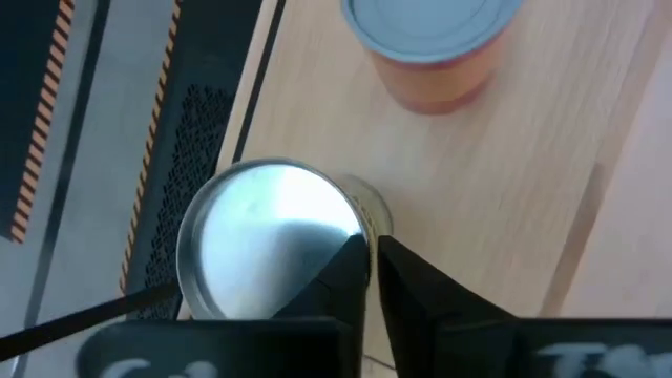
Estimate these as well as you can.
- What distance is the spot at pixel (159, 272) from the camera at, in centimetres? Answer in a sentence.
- The spot at pixel (159, 272) has a depth from the camera of 61 cm.
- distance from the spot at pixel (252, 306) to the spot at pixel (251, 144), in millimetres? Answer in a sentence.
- In the real scene, the spot at pixel (252, 306) and the spot at pixel (251, 144) are separated by 133 mm, point to point.
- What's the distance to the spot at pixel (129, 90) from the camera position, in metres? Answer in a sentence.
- The estimated depth of the spot at pixel (129, 90) from the camera is 1.24 m.
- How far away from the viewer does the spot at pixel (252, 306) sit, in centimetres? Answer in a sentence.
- Looking through the camera, the spot at pixel (252, 306) is about 12 cm away.
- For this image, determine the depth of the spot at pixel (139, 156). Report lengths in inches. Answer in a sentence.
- The camera sees the spot at pixel (139, 156) at a depth of 48 in.
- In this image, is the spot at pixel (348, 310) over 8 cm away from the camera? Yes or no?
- no
